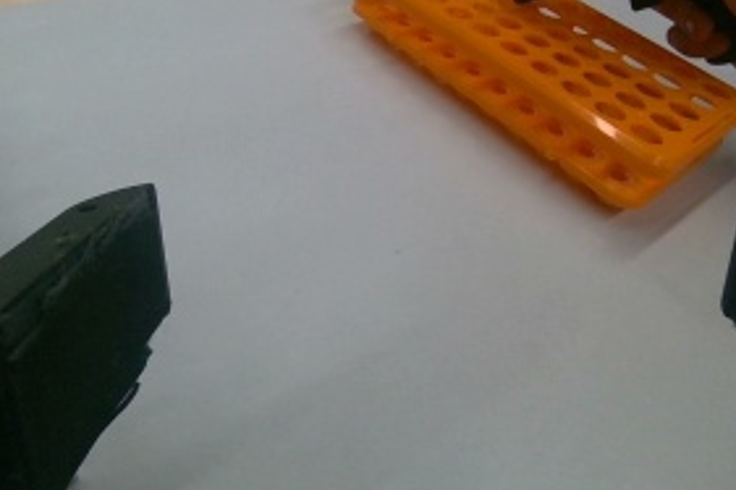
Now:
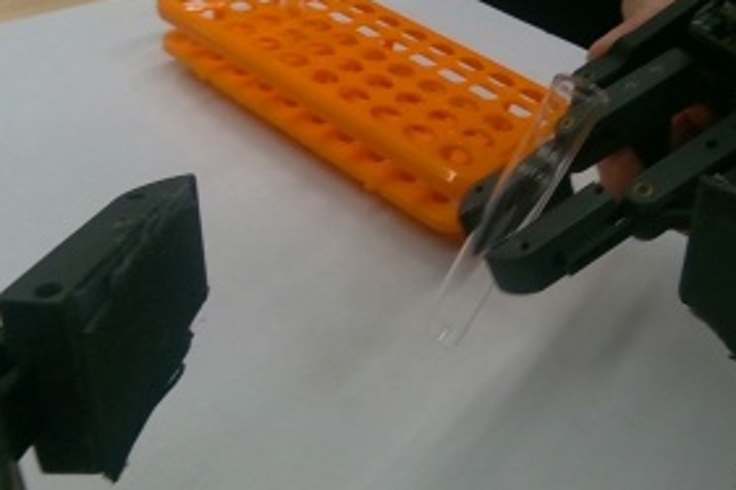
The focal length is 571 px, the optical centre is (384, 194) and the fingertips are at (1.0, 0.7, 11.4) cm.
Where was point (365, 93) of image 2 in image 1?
[554, 68]
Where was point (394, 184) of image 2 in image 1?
[573, 157]
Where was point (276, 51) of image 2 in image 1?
[468, 20]
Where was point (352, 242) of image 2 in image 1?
[524, 210]
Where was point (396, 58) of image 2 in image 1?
[580, 40]
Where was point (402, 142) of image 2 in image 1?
[595, 117]
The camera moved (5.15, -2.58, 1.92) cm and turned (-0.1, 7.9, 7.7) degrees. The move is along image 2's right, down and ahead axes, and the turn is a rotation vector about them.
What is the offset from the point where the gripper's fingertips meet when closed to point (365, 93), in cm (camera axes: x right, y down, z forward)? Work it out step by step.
Same point in image 1: (554, 68)
Lens distortion: small
Corrected for the turn = (554, 68) rotated by (0.1, -7.9, -7.7) degrees = (454, 55)
Disparity in x = 454 − 365 = 89 px
Pixels from centre = 454 − 384 = 70 px
Depth = (focal length × move right − pixels from centre × move ahead) / disparity = (571 × 5.15 − 70 × 1.92) / 89 = (2940.65 − 134.4) / 89 = 2806.25 / 89 = 31.5 cm
Right of the camera = (x − centre x) × depth / focal length = (365 − 384) × 31.5 / 571 = -1.0 cm
Down from the camera = (y − centre y) × depth / focal length = (93 − 194) × 31.5 / 571 = -5.6 cm
From the fingertips = (right, down, depth) − fingertips = (-1.0, -5.6, 31.5) − (1.0, 0.7, 11.4) = (-2.0, -6.3, 20.1) cm
Would the fingertips close on that exact spot? no
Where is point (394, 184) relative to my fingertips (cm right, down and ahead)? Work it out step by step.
Same point in image 1: (573, 157)
Lens distortion: small
Corrected for the turn = (573, 157) rotated by (0.1, -7.9, -7.7) degrees = (483, 138)
Disparity in x = 483 − 394 = 89 px
Pixels from centre = 483 − 384 = 99 px
Depth = (focal length × move right − pixels from centre × move ahead) / disparity = (571 × 5.15 − 99 × 1.92) / 89 = (2940.65 − 190.08) / 89 = 2750.57 / 89 = 30.9 cm
Right of the camera = (x − centre x) × depth / focal length = (394 − 384) × 30.9 / 571 = 0.5 cm
Down from the camera = (y − centre y) × depth / focal length = (184 − 194) × 30.9 / 571 = -0.5 cm
From the fingertips = (right, down, depth) − fingertips = (0.5, -0.5, 30.9) − (1.0, 0.7, 11.4) = (-0.5, -1.2, 19.5) cm
Would the fingertips close on that exact spot? no
